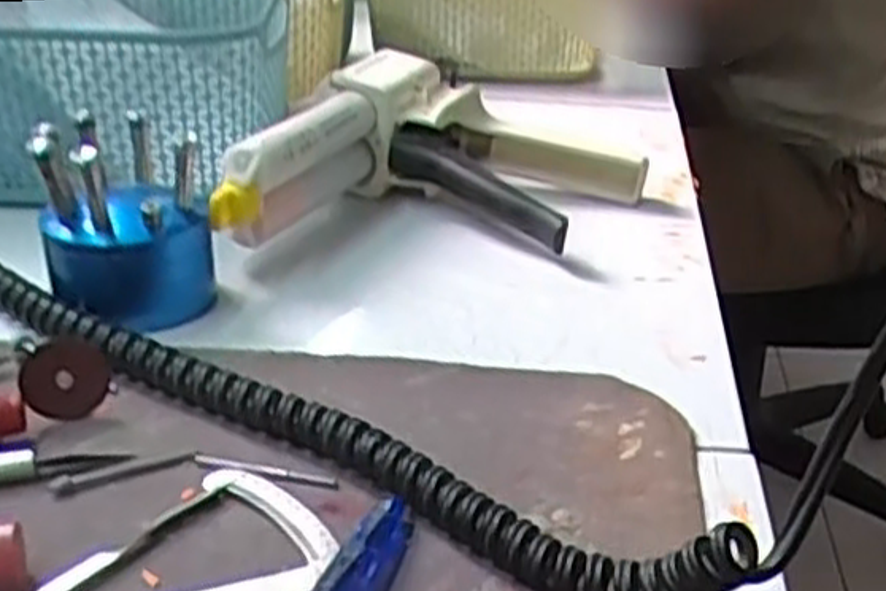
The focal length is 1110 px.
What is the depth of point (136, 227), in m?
0.387
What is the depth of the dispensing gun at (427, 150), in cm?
51.6
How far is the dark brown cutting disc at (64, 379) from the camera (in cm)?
34.6
